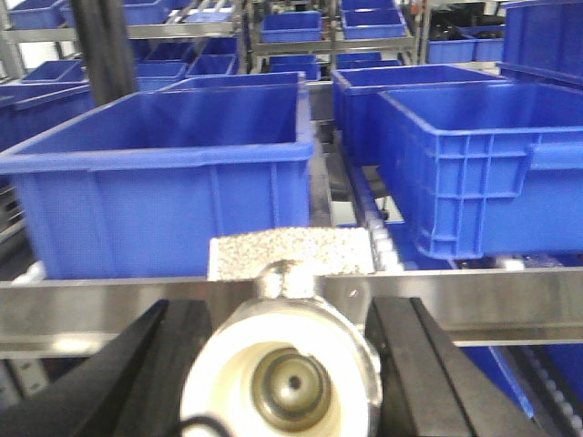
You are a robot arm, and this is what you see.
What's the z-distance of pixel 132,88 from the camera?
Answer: 1113mm
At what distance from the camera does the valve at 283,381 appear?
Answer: 115mm
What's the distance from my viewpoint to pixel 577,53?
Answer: 857mm
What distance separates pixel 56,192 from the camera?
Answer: 484mm
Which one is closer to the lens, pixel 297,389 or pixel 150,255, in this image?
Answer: pixel 297,389
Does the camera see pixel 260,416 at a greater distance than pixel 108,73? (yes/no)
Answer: no
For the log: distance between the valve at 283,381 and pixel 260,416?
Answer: 10mm
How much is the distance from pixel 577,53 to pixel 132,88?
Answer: 976mm
